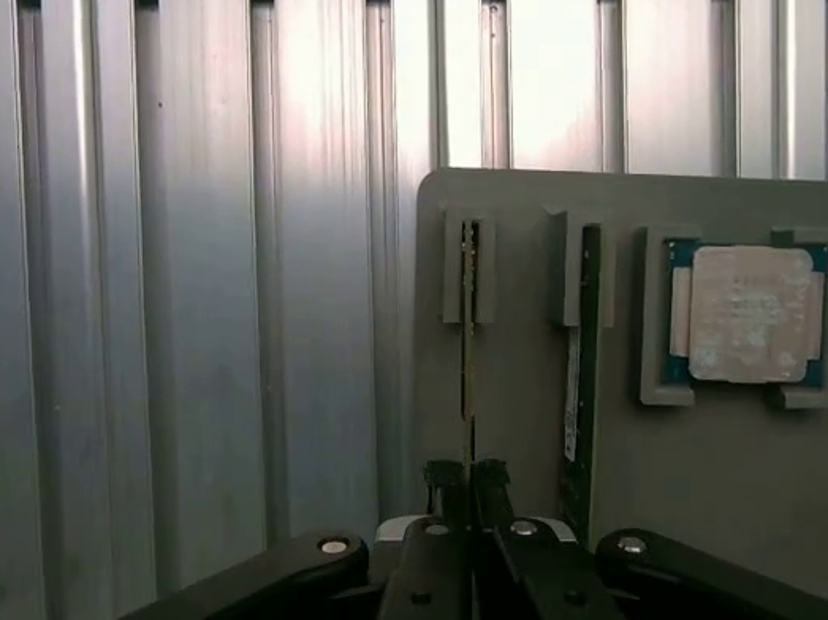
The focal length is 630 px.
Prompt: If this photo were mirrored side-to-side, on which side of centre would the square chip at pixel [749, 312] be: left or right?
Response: left

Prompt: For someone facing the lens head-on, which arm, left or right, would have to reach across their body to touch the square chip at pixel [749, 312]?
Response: right

